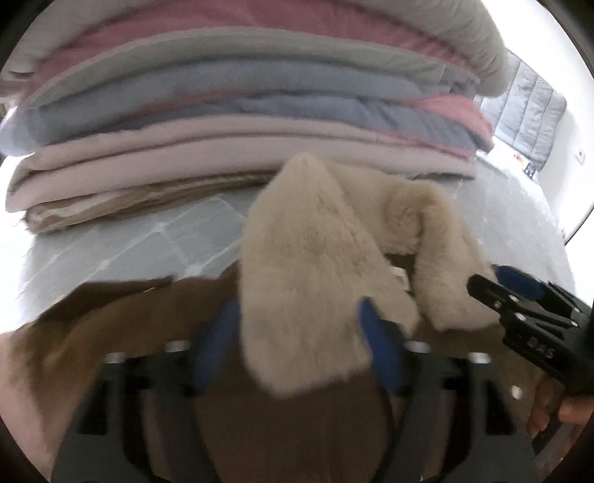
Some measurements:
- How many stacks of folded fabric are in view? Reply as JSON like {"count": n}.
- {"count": 1}
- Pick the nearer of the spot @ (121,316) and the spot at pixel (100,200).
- the spot @ (121,316)
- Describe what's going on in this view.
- A fuzzy beige piece of fabric lies over dark brown fabric on a grey quilted surface, with a pile of folded pink, grey and blue-grey textiles behind it. The camera's black and blue gripper fingers are at the bottom, and a hand holds another similar gripper on the right. It looks like someone is handling or folding soft items indoors.
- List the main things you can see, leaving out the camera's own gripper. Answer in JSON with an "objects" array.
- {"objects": ["stack of folded bedding or fabric", "fuzzy beige fabric item", "dark brown fabric item", "grey quilted surface", "grey quilted padded item in the background", "second black and blue gripper", "hand"]}
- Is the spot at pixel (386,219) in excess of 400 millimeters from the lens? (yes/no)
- no
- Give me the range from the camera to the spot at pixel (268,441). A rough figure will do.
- roughly 92 millimeters
